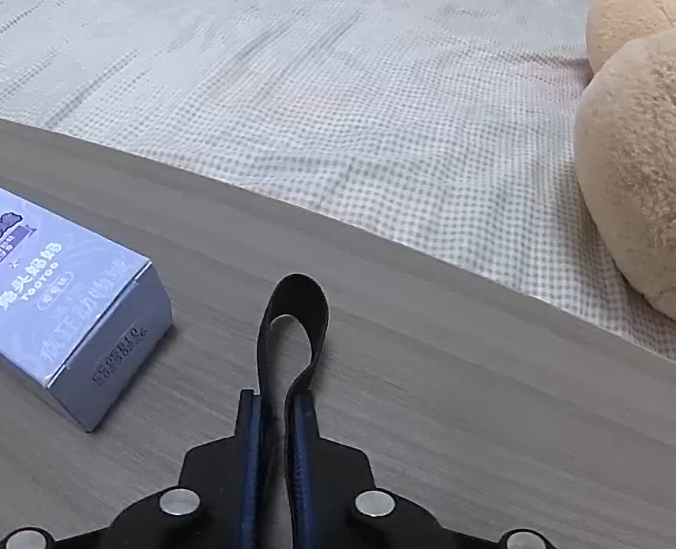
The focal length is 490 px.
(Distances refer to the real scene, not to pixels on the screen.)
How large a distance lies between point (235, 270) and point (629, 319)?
0.880 ft

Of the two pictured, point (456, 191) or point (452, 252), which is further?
point (456, 191)

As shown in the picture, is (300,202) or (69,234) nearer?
(69,234)

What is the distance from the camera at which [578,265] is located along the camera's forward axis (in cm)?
30.8

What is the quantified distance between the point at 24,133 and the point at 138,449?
18.0 centimetres

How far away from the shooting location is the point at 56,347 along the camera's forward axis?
3.93 inches

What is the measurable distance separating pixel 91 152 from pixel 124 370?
0.392 feet

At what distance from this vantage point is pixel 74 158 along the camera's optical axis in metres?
0.189

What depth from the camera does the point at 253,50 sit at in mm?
448

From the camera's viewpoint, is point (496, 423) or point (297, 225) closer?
point (496, 423)

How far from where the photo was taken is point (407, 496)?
117 millimetres

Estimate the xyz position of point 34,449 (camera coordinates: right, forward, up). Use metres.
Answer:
(-0.085, 0.112, -0.050)

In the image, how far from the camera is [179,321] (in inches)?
5.64

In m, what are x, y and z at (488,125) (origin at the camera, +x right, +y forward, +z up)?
(0.135, 0.402, 0.131)

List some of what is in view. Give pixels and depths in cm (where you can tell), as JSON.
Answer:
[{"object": "bed", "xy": [310, 35], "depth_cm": 47.8}, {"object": "purple carton", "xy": [10, 280], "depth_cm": 11.0}, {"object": "grey wood-grain table", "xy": [508, 391], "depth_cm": 13.9}, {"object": "black elastic band", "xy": [298, 316]}]

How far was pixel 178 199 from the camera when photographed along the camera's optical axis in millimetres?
176

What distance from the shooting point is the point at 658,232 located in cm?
21.9

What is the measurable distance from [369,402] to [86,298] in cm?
8.1
